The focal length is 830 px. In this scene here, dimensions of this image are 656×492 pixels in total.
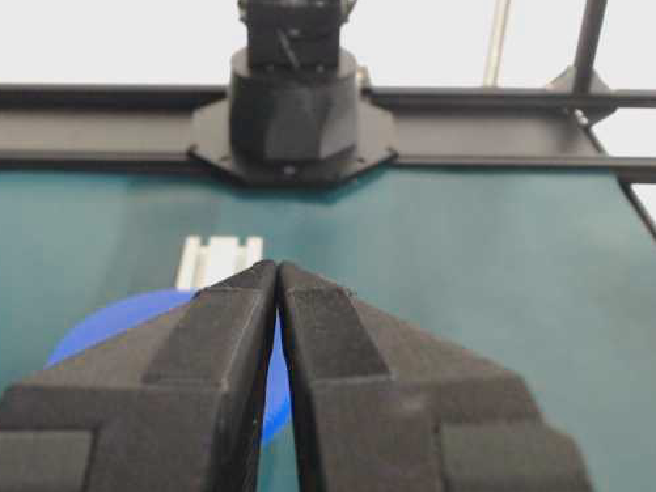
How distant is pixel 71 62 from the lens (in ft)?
3.639

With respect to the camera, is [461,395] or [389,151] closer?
[461,395]

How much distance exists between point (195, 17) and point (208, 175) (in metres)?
0.369

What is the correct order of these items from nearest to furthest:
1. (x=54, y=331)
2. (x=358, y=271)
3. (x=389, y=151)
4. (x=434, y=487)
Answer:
(x=434, y=487), (x=54, y=331), (x=358, y=271), (x=389, y=151)

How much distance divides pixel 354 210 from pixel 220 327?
64.5 centimetres

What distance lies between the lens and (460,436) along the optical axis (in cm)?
8.3

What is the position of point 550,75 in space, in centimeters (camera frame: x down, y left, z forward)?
(-21.9, -28.5, 107.4)

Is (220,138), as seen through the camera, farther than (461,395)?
Yes

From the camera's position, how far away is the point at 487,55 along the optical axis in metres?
1.166

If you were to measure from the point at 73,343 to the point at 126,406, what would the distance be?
1.415ft

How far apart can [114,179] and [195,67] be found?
0.381 meters

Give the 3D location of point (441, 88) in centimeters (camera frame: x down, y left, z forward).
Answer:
(-18.4, -13.3, 97.6)

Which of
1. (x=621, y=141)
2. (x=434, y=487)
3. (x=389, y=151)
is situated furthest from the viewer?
(x=621, y=141)

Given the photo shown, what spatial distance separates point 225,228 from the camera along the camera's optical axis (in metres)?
0.725

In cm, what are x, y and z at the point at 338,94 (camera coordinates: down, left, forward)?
(-14.1, -1.0, 77.6)

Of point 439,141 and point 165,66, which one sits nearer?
point 439,141

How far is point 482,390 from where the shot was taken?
0.297 ft

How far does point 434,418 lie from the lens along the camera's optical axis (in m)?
0.087

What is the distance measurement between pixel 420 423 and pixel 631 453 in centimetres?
48.1

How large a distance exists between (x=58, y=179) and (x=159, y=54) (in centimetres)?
38.2

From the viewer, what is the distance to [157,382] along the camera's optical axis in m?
0.097

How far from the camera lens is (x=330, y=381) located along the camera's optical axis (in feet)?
0.318

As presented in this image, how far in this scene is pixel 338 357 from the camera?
0.105 m
